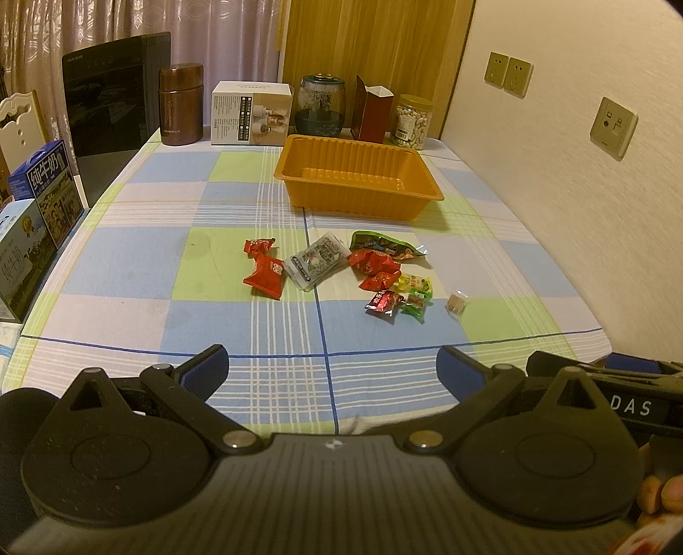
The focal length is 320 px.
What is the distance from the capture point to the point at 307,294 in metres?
0.380

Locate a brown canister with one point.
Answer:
[180, 104]

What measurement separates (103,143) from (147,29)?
0.876 meters

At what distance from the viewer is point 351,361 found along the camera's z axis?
1.044 ft

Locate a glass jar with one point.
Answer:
(321, 104)

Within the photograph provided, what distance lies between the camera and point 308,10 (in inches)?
23.78

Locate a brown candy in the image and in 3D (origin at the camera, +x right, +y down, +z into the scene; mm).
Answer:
(456,303), at (156, 43, 383)

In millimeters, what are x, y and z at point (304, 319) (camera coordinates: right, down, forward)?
(-32, 55, 352)

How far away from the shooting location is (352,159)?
0.625 meters

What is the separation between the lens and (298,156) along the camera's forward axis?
2.007 ft

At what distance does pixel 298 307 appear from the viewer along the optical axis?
0.364m

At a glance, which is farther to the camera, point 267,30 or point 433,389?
point 267,30

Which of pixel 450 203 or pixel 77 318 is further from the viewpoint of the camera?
pixel 450 203

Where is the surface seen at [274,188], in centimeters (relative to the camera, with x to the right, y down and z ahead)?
(-10.5, -14.5, 55.6)

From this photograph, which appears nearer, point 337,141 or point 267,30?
point 337,141

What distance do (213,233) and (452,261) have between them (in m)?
0.359

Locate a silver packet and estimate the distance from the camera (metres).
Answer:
(317, 260), 0.394 metres

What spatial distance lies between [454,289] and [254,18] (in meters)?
1.548

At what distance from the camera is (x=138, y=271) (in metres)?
0.361

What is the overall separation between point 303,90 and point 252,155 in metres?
0.208

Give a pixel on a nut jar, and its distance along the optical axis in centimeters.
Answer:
(412,121), 74.8 centimeters

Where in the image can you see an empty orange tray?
[359,177]

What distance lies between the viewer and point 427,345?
13.50 inches
